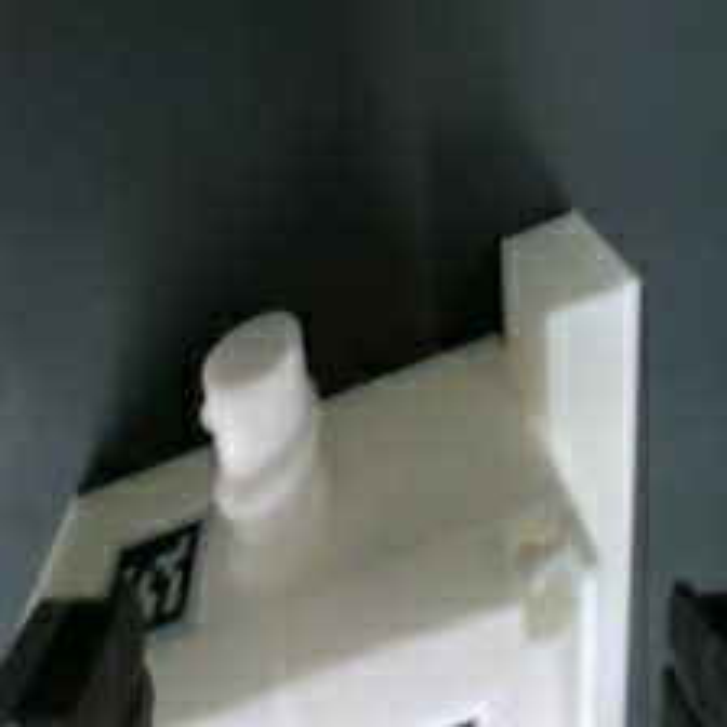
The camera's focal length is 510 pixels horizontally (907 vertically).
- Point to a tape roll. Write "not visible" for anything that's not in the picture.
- not visible
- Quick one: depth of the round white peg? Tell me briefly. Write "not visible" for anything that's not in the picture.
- Maybe 96 mm.
